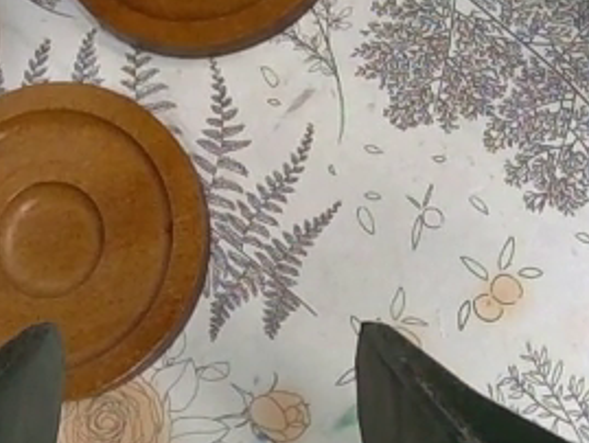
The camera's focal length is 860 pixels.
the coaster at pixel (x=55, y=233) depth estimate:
289 mm
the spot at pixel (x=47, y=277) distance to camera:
286 mm
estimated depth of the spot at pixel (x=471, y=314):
272 mm
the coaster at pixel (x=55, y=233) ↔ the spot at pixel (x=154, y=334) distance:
51 mm
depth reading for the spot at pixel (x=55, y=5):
312 mm
